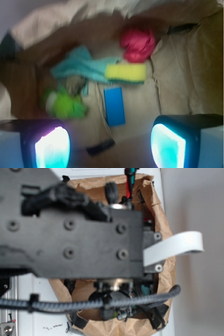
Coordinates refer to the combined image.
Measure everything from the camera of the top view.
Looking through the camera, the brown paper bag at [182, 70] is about 20.2 centimeters away.
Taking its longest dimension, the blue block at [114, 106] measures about 6.2 centimeters.
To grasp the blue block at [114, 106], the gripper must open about 2.9 centimeters.
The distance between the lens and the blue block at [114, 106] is 19.0 centimeters.
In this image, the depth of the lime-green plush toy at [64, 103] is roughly 17.6 centimeters.
